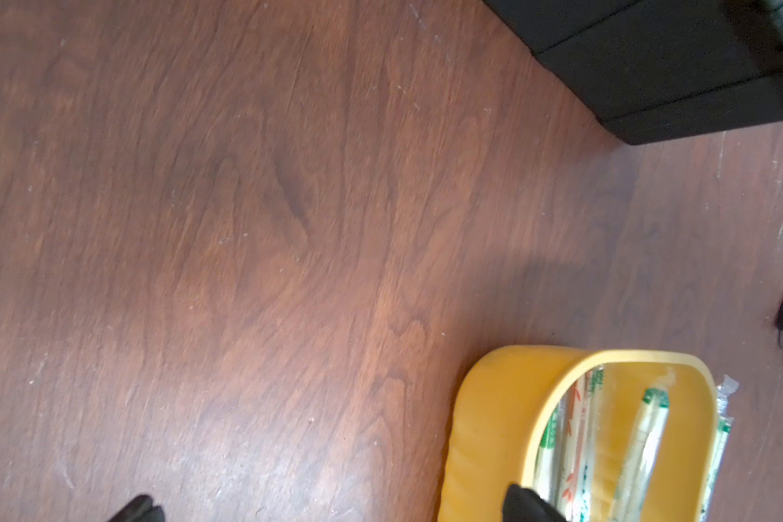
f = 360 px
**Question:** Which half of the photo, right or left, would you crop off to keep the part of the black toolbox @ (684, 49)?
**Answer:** Left

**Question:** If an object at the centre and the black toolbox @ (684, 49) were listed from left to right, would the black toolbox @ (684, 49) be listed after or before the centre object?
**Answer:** After

